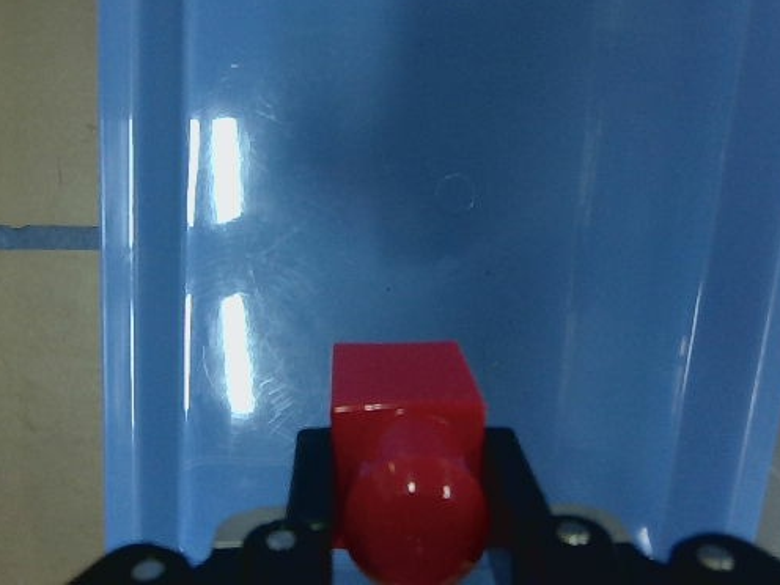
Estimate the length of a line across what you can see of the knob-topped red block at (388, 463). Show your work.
Real size ≈ 2.9 cm
Endpoints: (336, 464), (480, 462)
Size in pixels = √((480 - 336)² + (464 - 462)²) = 144 px
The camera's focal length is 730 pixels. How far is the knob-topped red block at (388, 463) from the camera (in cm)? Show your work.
Distance = focal length × real size / size in pixels = 730 × 2.9 / 144 = 14.7 cm
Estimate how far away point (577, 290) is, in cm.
30.5
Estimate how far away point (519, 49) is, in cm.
28.4
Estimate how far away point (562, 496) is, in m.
0.33
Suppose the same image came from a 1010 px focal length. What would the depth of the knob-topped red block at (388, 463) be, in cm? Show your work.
Distance = focal length × real size / size in pixels = 1010 × 2.9 / 144 = 20.3 cm
